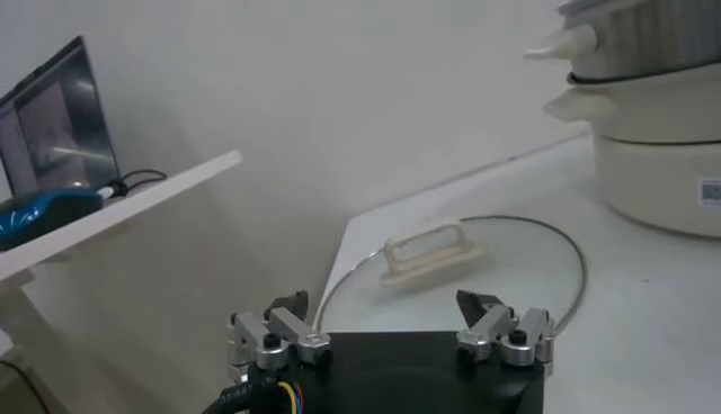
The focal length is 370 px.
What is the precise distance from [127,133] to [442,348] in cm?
80.4

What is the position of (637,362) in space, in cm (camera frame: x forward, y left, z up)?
(24.1, -18.1, -9.8)

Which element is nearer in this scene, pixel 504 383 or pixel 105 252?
pixel 504 383

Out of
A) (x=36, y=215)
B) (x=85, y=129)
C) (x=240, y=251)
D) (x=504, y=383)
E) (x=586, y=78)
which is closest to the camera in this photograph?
(x=504, y=383)

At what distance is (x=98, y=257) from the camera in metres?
0.863

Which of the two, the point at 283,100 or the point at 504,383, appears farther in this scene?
the point at 283,100

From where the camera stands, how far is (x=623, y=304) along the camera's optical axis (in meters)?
0.288

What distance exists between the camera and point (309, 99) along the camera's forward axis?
0.683 m

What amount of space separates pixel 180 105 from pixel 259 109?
15.8 cm

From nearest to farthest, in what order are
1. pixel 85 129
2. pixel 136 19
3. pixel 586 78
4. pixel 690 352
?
pixel 690 352
pixel 586 78
pixel 85 129
pixel 136 19

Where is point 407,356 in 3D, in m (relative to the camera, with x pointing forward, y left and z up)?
(0.155, -0.020, -0.060)

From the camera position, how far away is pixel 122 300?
90.1cm

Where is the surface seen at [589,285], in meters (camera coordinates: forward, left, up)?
(0.320, -0.198, -0.062)

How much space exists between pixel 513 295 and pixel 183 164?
0.674 meters

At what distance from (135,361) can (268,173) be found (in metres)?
0.660

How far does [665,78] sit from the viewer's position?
26.7 cm

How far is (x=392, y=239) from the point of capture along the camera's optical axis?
1.327 feet

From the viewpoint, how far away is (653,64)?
276 mm

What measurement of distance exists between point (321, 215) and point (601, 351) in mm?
571

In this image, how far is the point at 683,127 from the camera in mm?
279

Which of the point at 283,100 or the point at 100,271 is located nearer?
the point at 283,100

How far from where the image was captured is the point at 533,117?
2.151ft

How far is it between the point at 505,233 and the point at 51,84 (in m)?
0.773
